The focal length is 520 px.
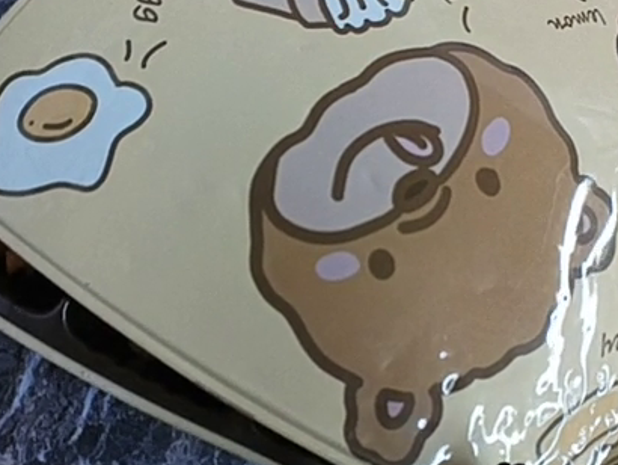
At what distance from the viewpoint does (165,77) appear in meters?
0.096

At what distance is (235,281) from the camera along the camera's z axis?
93 millimetres

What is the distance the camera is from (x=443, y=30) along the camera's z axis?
10.9cm

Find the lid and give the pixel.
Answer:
(345, 162)

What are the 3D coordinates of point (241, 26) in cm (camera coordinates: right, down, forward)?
(-1.4, -4.2, 10.0)

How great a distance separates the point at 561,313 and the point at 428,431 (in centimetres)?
3.9

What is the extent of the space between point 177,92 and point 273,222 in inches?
1.24

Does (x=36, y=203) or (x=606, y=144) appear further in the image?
(x=606, y=144)

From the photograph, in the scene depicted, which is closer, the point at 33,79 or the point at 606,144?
the point at 33,79

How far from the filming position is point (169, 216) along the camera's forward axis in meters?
0.092

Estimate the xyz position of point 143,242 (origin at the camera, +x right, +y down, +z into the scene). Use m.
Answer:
(-0.030, 0.002, 0.091)

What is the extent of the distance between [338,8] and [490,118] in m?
0.041

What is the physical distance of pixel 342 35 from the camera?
104mm

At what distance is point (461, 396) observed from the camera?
0.097m

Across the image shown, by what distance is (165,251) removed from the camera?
0.091 meters

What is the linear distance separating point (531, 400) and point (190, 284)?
0.244ft

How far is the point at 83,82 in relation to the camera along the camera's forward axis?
0.092 metres
